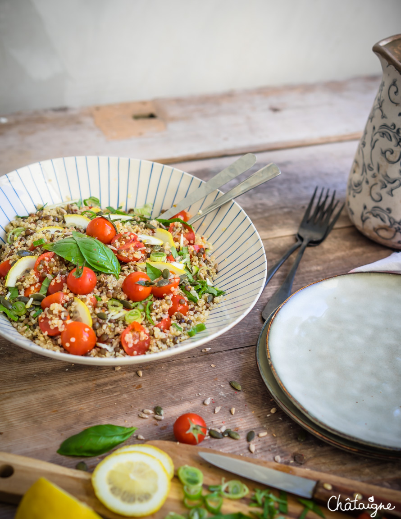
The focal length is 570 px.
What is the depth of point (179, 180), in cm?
57.8
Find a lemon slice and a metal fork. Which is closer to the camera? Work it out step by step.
Lemon slice: at (152, 452), depth: about 40.3 cm
Metal fork: at (304, 239), depth: about 60.9 cm
Compare the depths: 40.3 < 60.9
Closer: lemon slice
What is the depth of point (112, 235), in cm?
51.1
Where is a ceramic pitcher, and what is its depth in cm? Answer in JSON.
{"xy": [379, 157], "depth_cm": 54.7}
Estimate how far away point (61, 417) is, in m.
0.442
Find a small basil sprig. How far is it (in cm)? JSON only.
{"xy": [95, 440], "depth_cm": 41.9}
